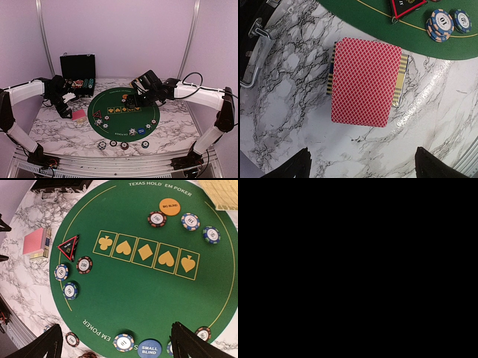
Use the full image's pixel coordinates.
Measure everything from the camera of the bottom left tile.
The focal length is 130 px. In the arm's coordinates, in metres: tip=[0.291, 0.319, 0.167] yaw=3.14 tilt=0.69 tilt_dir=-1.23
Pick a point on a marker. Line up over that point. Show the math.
Marker: at (69, 247)
Going straight down, the gripper lands at: (138, 308)
Offset right in the image ≈ -0.157 m
Offset up in the image ≈ 0.139 m
Image right, in the arm's axes = (cos(yaw), sin(yaw)) = (cos(3.14), sin(3.14)) = (-1.000, 0.002)
Image up, in the arm's axes = (-sin(yaw), cos(yaw)) = (-0.002, -1.000)
Move = offset right × image right + offset up × image up = -0.157 × (-1.000, 0.002) + 0.139 × (-0.002, -1.000) = (0.157, -0.139) m
Goal = tip + move = (0.291, 0.319) + (0.157, -0.139) = (0.448, 0.180) m
Distance to move = √(0.157² + (-0.139)²) = 0.210 m
Lined up to begin with (within 0.02 m)? 0.210 ≥ 0.02, so no
